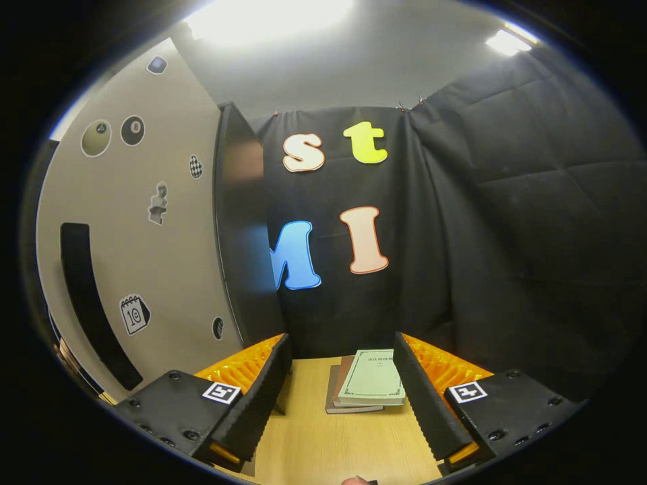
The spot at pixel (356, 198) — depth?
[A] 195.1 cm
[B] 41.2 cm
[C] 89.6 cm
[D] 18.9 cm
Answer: [C] 89.6 cm
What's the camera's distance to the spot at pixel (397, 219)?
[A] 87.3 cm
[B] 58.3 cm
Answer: [A] 87.3 cm
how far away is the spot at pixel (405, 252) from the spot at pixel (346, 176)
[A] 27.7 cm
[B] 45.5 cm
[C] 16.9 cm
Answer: [B] 45.5 cm
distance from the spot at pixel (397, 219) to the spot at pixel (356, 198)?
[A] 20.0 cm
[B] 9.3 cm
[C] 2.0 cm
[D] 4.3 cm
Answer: [A] 20.0 cm
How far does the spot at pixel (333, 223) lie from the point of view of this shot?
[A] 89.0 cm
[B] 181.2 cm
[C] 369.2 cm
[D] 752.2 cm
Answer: [A] 89.0 cm
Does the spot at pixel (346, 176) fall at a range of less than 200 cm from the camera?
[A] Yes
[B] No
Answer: [A] Yes
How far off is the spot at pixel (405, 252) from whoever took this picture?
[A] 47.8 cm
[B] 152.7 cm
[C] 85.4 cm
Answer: [C] 85.4 cm
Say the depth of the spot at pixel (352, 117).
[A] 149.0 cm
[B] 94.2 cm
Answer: [B] 94.2 cm
